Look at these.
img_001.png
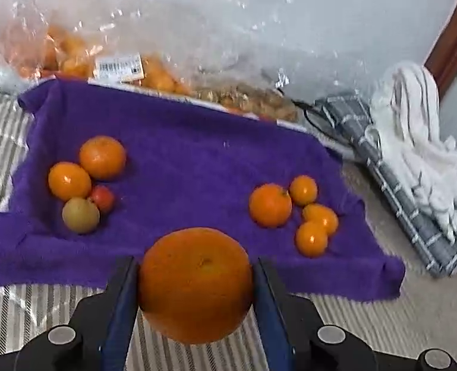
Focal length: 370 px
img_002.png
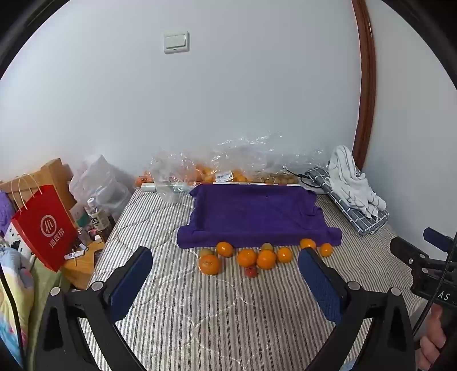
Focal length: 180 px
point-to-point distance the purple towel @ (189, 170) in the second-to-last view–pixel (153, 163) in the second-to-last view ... 39 millimeters
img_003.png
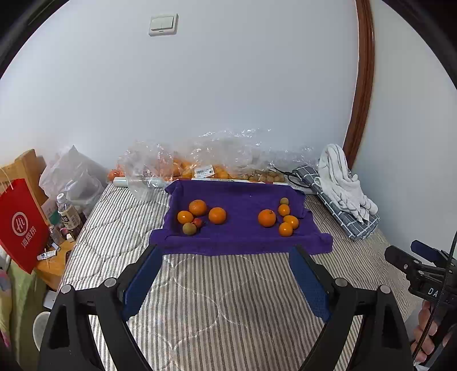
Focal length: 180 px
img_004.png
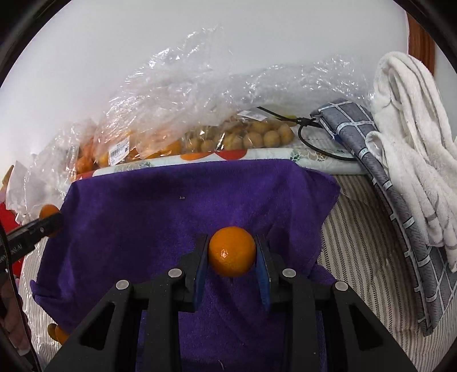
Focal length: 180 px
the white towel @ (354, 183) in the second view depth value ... 446 millimeters
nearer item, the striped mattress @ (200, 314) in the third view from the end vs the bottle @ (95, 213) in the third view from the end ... the striped mattress
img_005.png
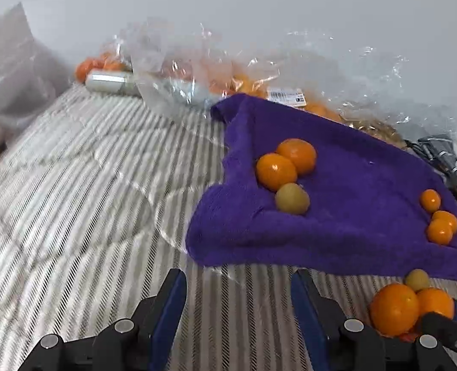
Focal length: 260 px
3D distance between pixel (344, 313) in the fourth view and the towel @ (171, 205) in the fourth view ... 186 millimeters
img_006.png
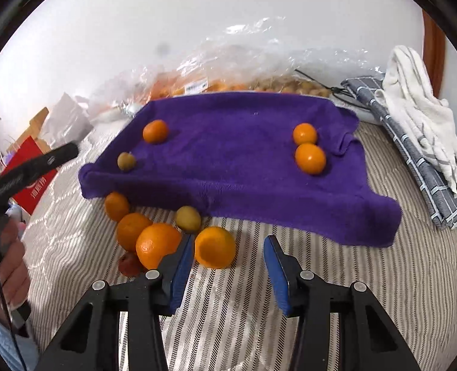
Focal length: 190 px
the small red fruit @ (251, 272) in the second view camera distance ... 313 millimeters
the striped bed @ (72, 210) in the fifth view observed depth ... 168 millimeters
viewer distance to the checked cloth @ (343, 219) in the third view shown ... 409 millimeters
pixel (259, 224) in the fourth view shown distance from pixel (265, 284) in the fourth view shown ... 84 millimeters
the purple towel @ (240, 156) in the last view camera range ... 225 millimeters
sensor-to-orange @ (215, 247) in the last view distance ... 134 millimeters
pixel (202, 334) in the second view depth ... 220 millimeters
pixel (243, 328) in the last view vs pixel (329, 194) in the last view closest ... pixel (243, 328) in the last view
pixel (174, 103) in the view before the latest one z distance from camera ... 306 millimeters
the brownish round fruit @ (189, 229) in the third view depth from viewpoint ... 350 millimeters
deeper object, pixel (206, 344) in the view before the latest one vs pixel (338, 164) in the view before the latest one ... pixel (338, 164) in the view before the latest one
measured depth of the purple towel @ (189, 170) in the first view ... 371 millimeters
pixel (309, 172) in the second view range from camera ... 598 millimeters
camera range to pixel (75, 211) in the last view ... 212 millimeters
